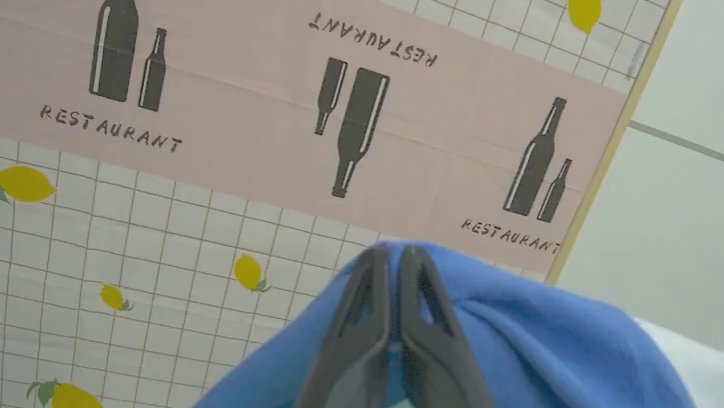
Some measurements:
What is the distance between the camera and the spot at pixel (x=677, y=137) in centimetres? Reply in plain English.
The spot at pixel (x=677, y=137) has a depth from the camera of 95.9 centimetres.
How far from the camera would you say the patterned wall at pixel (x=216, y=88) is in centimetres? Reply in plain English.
Measured from the camera, the patterned wall at pixel (x=216, y=88) is 64.6 centimetres away.
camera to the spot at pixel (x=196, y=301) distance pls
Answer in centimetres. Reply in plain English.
The spot at pixel (x=196, y=301) sits 72.9 centimetres from the camera.
